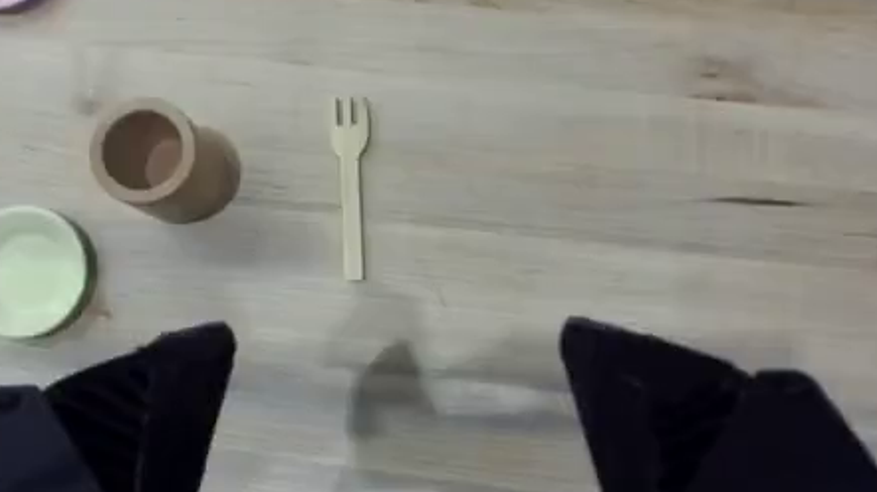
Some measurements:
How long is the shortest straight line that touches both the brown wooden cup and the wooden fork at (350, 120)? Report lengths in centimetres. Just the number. 5.6
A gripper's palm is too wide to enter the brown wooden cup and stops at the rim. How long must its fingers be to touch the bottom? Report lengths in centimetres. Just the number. 4.5
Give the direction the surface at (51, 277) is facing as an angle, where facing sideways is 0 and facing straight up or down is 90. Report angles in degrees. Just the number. 84
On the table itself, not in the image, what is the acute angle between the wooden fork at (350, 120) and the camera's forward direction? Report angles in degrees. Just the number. 1
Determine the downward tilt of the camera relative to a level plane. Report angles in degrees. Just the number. 81
